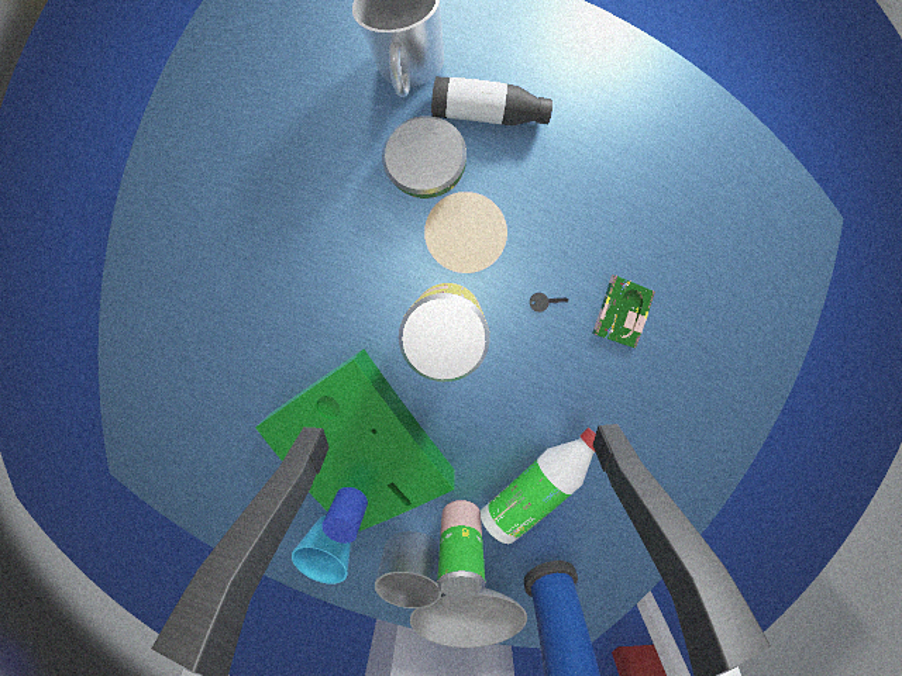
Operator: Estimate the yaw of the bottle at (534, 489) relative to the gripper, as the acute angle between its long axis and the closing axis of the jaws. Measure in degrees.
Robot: 49 degrees
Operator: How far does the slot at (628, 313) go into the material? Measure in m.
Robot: 0.005 meters
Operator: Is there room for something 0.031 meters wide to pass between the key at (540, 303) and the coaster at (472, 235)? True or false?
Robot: True
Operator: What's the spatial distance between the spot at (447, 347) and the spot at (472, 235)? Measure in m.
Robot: 0.143 meters
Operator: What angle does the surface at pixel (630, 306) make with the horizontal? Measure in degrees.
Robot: 1 degree
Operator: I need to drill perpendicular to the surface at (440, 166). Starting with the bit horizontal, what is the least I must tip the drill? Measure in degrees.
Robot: 90 degrees
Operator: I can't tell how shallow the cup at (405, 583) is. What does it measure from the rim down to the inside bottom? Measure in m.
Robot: 0.076 meters
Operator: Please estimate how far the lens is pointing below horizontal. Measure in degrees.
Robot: 77 degrees
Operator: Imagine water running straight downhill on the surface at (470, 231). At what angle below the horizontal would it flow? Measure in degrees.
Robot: 0 degrees
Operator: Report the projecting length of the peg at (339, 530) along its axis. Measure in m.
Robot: 0.059 meters
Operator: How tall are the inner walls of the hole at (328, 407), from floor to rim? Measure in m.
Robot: 0.005 meters
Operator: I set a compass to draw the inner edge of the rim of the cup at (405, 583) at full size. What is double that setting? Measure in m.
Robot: 0.086 meters
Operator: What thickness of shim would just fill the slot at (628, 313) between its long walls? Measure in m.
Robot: 0.030 meters
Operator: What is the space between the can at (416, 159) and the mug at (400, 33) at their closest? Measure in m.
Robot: 0.025 meters
